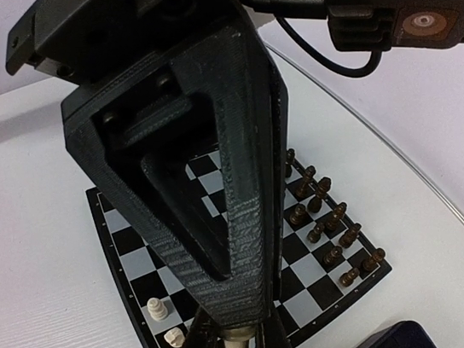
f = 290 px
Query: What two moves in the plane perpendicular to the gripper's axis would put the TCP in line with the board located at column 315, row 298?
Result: 0.085 m right, 0.162 m down
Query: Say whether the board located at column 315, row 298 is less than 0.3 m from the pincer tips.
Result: yes
